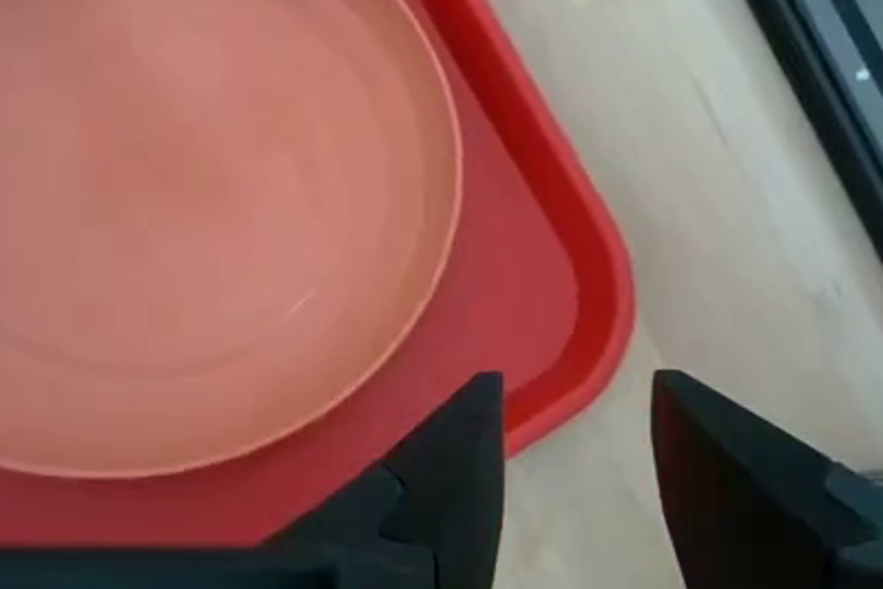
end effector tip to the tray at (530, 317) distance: 221 mm.
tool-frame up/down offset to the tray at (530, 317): Down: 79 mm.
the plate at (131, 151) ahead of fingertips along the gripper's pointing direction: 192 mm.
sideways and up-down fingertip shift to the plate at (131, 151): Left: 163 mm; up: 1 mm.
